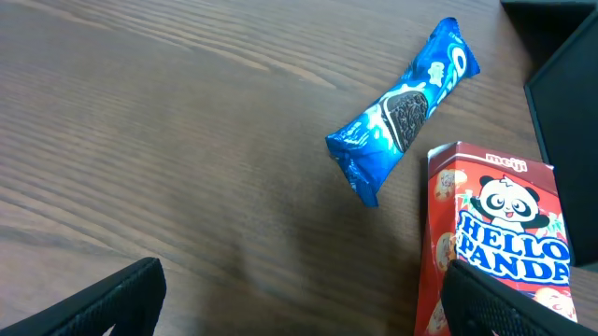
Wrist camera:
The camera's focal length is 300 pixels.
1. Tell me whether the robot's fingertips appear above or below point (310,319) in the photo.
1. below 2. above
2
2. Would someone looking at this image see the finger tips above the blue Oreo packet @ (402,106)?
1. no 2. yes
1
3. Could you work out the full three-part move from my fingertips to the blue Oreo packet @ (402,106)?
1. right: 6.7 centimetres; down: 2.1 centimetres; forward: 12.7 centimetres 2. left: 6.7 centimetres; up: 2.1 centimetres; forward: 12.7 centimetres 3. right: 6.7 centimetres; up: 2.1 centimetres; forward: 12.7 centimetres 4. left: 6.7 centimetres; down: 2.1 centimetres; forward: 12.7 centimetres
3
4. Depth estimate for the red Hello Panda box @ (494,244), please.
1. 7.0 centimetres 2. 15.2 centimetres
2
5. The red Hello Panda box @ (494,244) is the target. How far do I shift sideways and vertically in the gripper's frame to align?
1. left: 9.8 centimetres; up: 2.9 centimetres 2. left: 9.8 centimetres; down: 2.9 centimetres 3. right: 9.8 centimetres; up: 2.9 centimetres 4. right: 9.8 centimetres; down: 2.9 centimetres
4
